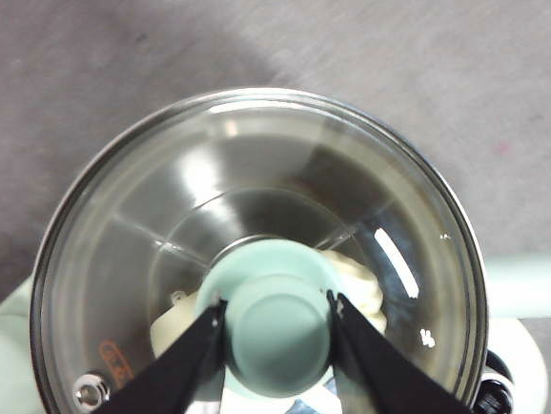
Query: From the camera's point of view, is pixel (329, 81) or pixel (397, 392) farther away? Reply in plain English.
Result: Given pixel (397, 392) and pixel (329, 81), the farther one from the lens is pixel (329, 81).
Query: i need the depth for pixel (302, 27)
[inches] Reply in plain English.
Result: Measured from the camera, pixel (302, 27) is 12 inches away.
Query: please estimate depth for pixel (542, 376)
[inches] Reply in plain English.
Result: The camera is separated from pixel (542, 376) by 10 inches.
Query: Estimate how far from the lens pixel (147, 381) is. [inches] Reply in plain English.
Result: Seen from the camera, pixel (147, 381) lies at a depth of 3 inches.
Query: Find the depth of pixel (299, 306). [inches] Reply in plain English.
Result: Seen from the camera, pixel (299, 306) lies at a depth of 4 inches.
